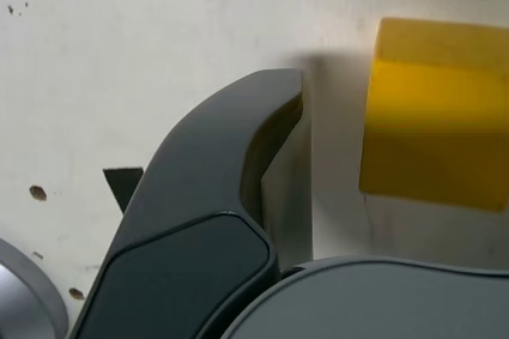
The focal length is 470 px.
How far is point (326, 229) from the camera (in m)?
0.195
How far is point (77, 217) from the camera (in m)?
0.222
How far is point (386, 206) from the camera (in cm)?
18.4
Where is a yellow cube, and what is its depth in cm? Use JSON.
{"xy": [453, 97], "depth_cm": 11.4}
